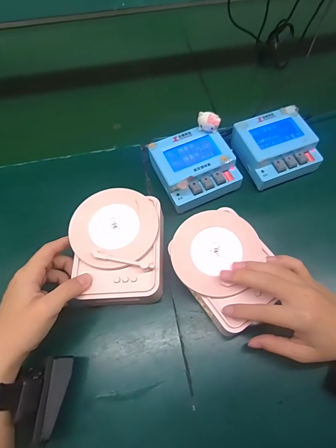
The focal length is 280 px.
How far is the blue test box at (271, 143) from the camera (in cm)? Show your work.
Edge pixels: (240, 160), (314, 132)
Real size ≈ 11.6 cm
Apparent size = √((314 − 240)² + (160 − 132)²) = 79 px
Distance = focal length × real size ÷ apparent size = 280 × 11.6 ÷ 79 = 41.1 cm
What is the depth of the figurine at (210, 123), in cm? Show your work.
Edge pixels: (197, 121), (220, 121)
Real size ≈ 3.3 cm
Apparent size = 220 − 197 = 23 px
Distance = focal length × real size ÷ apparent size = 280 × 3.3 ÷ 23 = 40.2 cm
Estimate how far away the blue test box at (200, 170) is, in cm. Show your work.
Edge pixels: (160, 182), (233, 150)
Real size ≈ 11.1 cm
Apparent size = √((233 − 160)² + (182 − 150)²) = 80 px
Distance = focal length × real size ÷ apparent size = 280 × 11.1 ÷ 80 = 38.9 cm
